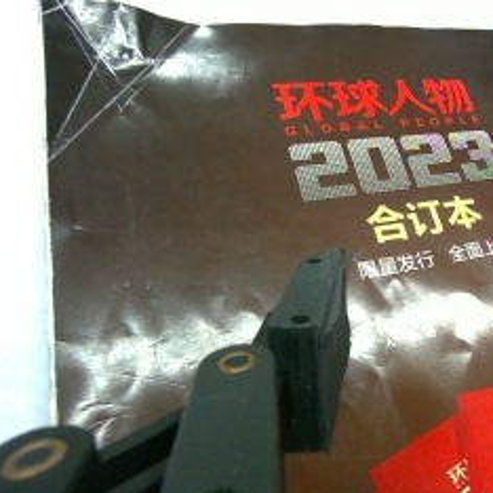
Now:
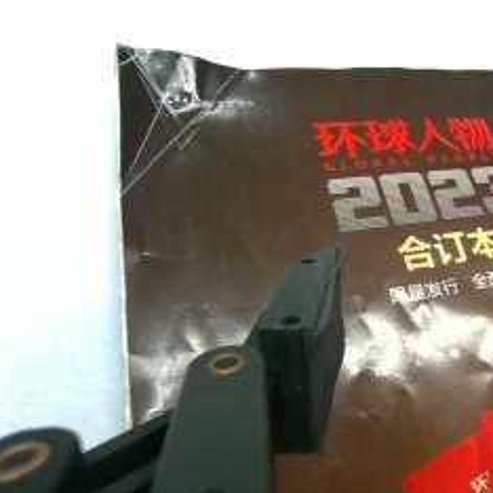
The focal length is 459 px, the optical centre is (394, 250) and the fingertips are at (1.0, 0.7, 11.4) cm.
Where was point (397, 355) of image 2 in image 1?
[366, 334]
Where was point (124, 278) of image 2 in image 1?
[52, 255]
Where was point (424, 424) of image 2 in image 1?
[396, 410]
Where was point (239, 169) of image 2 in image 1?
[188, 133]
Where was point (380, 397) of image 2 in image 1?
[347, 381]
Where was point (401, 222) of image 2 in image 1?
[371, 190]
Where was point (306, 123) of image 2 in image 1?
[265, 83]
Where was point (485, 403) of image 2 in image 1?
[463, 385]
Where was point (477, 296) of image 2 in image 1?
[454, 269]
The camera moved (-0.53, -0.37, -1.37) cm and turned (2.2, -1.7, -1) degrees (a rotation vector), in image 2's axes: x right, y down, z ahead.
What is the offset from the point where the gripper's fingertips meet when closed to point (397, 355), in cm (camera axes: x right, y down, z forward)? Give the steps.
Match in image 1: (366, 334)
Lens distortion: small
Corrected for the turn = (366, 334) rotated by (-2.2, 1.7, 1) degrees = (378, 352)
Disparity in x = 378 - 397 = -19 px
Pixels from centre = 378 - 394 = -16 px
Depth = (focal length · move right - pixels from centre · move ahead) / disparity = (459 · (-0.53) - (-16) · (-1.37)) / (-19) = (-243.27 - 21.92) / (-19) = -265.19 / (-19) = 14.0 cm
Right of the camera = (x - centre x) · depth / focal length = (397 - 394) · 14.0 / 459 = 0.1 cm
Down from the camera = (y - centre y) · depth / focal length = (355 - 250) · 14.0 / 459 = 3.2 cm
Offset = (right, down, depth) - fingertips = (0.1, 3.2, 14.0) - (1.0, 0.7, 11.4) = (-0.9, 2.5, 2.6) cm
Between the fingers? no
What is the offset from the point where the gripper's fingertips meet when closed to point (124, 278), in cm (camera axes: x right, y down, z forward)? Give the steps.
Match in image 1: (52, 255)
Lens distortion: small
Corrected for the turn = (52, 255) rotated by (-2.2, 1.7, 1) degrees = (72, 267)
Disparity in x = 72 - 124 = -52 px
Pixels from centre = 72 - 394 = -322 px
Depth = (focal length · move right - pixels from centre · move ahead) / disparity = (459 · (-0.53) - (-322) · (-1.37)) / (-52) = (-243.27 - 441.14) / (-52) = -684.41 / (-52) = 13.2 cm
Right of the camera = (x - centre x) · depth / focal length = (124 - 394) · 13.2 / 459 = -7.8 cm
Down from the camera = (y - centre y) · depth / focal length = (278 - 250) · 13.2 / 459 = 0.8 cm
Offset = (right, down, depth) - fingertips = (-7.8, 0.8, 13.2) - (1.0, 0.7, 11.4) = (-8.8, 0.1, 1.8) cm
Between the fingers? no
